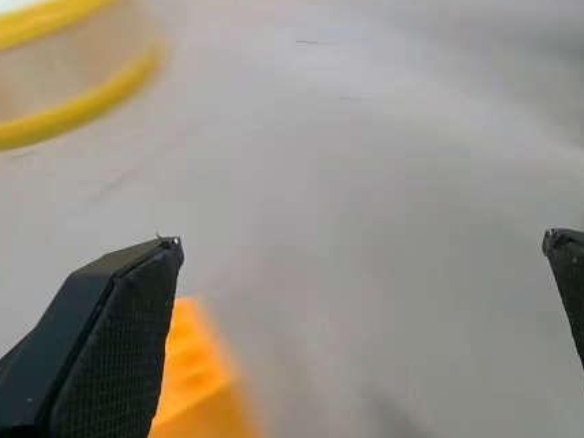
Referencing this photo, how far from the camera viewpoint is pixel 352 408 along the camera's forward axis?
157mm

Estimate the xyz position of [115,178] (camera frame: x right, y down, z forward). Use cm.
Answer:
(-8.7, -2.0, 27.0)

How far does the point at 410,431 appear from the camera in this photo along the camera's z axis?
0.148m

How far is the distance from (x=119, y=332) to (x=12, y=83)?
0.258 m

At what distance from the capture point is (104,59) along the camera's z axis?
1.010ft

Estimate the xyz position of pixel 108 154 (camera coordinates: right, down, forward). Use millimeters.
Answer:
(-95, -33, 286)

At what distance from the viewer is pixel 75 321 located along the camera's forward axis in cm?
6.8

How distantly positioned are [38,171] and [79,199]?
0.040 metres

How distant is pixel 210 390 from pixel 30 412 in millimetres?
67

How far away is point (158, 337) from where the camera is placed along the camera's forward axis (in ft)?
0.294

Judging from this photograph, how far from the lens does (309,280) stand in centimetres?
19.6

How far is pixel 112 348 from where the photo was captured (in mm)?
71

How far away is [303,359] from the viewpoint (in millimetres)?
172

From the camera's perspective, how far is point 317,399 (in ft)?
0.528

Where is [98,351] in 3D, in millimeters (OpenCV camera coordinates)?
(-24, 16, 67)
